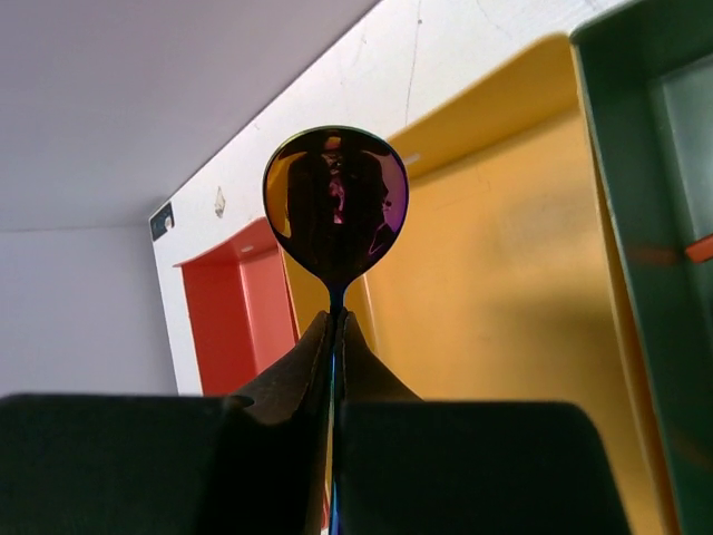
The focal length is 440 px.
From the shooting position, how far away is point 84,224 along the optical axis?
628 mm

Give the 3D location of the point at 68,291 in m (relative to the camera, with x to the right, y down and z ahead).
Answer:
(-0.416, 0.025, 0.623)

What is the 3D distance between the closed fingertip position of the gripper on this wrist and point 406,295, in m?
0.126

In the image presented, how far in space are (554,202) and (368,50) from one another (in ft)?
0.510

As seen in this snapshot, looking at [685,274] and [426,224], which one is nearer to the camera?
[685,274]

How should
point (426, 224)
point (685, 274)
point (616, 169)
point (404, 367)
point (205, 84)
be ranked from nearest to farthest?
1. point (616, 169)
2. point (685, 274)
3. point (426, 224)
4. point (404, 367)
5. point (205, 84)

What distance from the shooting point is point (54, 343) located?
603 mm

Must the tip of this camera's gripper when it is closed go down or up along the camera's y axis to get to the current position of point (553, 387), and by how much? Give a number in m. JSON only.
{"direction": "down", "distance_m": 0.037}

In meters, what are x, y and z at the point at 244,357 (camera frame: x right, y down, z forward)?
(-0.110, 0.082, 0.429)

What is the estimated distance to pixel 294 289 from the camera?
0.862 feet

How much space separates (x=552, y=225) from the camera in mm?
196

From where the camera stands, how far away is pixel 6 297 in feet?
1.898

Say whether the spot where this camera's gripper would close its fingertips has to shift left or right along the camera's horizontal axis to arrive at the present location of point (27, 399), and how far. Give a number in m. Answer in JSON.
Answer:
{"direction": "left", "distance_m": 0.020}

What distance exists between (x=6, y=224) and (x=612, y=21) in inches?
26.85

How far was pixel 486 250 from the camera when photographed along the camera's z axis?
0.224 metres

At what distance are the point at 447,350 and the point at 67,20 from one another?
274mm

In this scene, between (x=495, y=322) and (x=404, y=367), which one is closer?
(x=495, y=322)

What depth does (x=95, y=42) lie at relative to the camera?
9.90 inches

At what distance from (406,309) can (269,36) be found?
0.195m

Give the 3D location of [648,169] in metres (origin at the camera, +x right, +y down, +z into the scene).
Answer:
(0.098, -0.035, 0.145)

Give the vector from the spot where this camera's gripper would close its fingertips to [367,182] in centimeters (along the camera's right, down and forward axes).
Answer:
(0.9, -4.2, -3.1)

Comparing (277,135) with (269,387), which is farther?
(277,135)

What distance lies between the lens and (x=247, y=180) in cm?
41.0

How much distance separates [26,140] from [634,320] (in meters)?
0.433

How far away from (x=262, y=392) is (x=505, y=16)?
0.676 ft

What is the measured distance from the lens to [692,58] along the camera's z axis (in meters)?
0.146

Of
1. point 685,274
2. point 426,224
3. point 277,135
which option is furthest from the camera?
point 277,135
